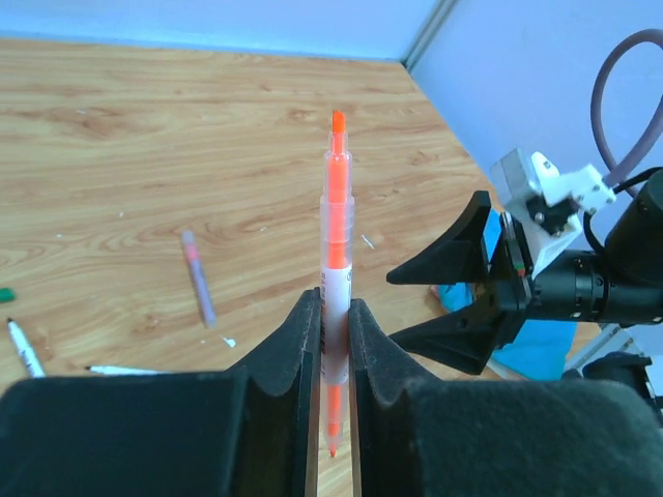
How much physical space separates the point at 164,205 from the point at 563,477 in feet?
1.68

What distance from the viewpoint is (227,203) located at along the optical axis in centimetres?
52.5

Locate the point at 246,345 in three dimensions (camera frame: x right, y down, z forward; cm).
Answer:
(-9.9, 10.1, 43.7)

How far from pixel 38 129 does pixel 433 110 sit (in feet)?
2.37

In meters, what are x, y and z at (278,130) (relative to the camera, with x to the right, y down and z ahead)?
(-0.094, -0.192, 0.639)

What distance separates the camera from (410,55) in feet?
3.16

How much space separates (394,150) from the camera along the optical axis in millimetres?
745

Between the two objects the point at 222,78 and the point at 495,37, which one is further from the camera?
the point at 495,37

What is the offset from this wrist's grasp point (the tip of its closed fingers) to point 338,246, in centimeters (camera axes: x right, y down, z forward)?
(0.1, -2.0, -3.0)

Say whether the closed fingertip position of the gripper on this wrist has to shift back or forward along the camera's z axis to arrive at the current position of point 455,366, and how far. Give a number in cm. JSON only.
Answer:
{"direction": "forward", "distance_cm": 18.0}

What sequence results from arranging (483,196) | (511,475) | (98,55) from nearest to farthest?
(511,475) → (483,196) → (98,55)

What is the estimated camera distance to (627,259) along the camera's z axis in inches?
10.61

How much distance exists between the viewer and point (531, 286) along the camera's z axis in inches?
10.89

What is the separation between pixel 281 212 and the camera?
1.819ft

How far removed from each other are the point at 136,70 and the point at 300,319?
610 millimetres

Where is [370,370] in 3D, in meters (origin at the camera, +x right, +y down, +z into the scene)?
(0.006, 0.023, 0.081)

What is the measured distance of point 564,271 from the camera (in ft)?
0.96

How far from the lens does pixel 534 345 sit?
1.881 ft

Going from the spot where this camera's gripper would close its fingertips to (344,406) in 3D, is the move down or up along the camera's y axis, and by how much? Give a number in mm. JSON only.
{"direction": "down", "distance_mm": 39}

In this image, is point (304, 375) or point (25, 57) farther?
point (25, 57)

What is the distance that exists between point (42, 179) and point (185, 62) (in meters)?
0.30

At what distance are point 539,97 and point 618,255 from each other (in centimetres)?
61.4

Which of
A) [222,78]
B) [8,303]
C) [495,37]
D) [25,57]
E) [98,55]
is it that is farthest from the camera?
[495,37]

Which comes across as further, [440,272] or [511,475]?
[440,272]

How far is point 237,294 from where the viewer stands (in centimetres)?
46.5

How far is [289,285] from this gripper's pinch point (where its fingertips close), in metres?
0.36

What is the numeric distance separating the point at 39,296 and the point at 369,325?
1.295 ft
